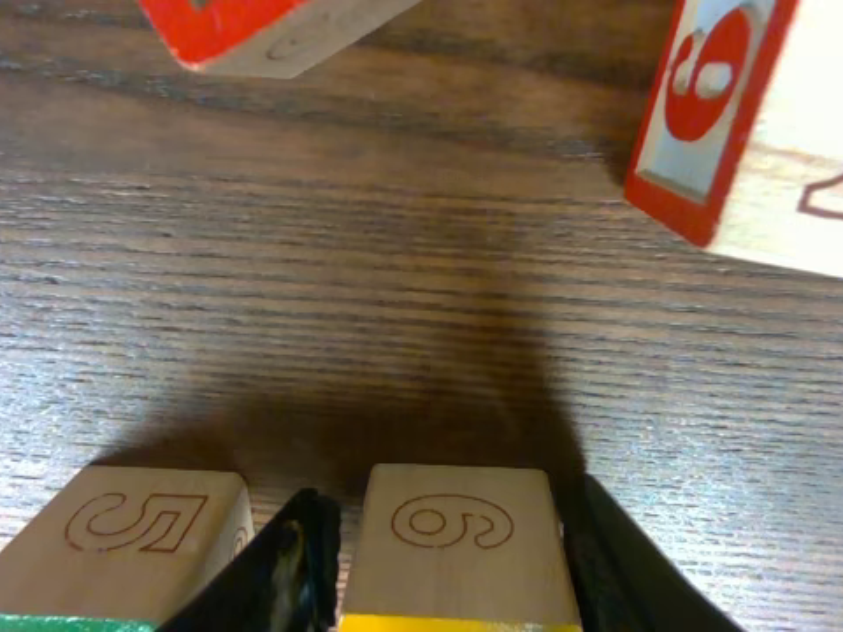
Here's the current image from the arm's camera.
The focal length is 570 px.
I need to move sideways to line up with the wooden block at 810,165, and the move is 3 centimetres to the right.
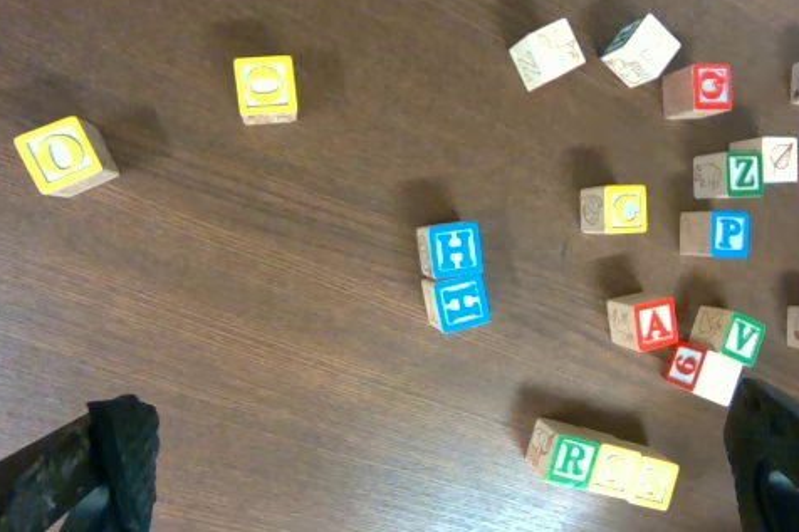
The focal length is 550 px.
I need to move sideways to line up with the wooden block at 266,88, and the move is 8 centimetres to the left.
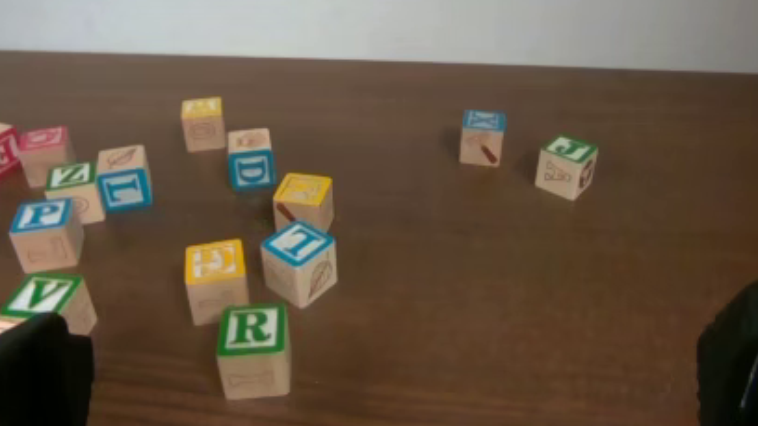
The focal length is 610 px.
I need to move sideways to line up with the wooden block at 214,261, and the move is 8 centimetres to the left.
